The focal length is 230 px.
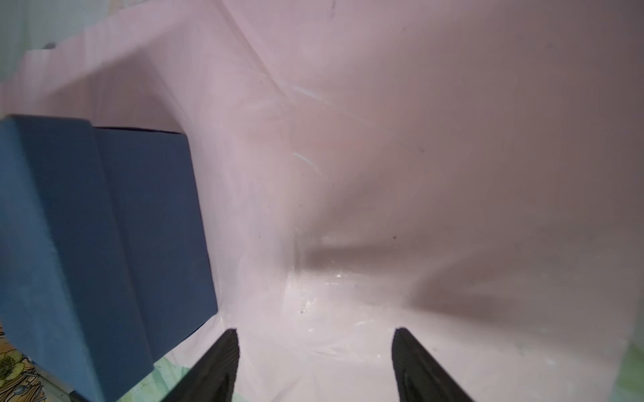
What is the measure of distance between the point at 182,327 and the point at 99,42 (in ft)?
0.675

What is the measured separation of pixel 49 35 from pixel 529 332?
1.266ft

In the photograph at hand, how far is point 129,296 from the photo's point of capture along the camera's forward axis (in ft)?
0.392

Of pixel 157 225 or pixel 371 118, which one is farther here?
pixel 157 225

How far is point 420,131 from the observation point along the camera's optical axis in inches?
3.79

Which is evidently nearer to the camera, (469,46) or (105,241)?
(469,46)

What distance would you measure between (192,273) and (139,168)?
2.75 inches

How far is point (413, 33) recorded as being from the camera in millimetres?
90

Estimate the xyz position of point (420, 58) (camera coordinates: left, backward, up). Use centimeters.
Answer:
(-4.2, -9.1, 5.9)

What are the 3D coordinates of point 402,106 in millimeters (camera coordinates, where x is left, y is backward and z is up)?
(-37, -97, 43)

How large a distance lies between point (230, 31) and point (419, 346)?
0.165 metres

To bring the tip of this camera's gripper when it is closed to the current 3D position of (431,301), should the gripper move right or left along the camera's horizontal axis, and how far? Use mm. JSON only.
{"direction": "right", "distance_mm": 58}

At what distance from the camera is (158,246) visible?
0.133m

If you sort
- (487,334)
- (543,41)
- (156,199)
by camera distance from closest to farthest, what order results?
(543,41) → (487,334) → (156,199)

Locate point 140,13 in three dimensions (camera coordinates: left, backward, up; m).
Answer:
(0.113, -0.145, 0.121)

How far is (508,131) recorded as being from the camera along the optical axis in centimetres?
8.5

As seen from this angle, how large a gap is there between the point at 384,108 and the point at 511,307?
0.098m

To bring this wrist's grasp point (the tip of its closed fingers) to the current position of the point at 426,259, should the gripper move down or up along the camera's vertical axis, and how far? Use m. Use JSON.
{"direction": "up", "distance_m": 0.030}

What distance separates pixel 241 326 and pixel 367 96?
0.168 meters

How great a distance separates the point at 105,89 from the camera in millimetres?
178

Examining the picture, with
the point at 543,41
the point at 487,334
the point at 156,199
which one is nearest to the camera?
the point at 543,41

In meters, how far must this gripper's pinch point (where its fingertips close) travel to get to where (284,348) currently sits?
0.078

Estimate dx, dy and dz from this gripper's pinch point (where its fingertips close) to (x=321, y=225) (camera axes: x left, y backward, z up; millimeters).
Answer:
(-4, -31, 44)

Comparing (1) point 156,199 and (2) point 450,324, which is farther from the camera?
(1) point 156,199

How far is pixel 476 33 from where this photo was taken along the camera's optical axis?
0.083 m

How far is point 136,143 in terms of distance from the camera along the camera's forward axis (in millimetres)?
121

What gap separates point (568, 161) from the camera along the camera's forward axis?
8.0 cm
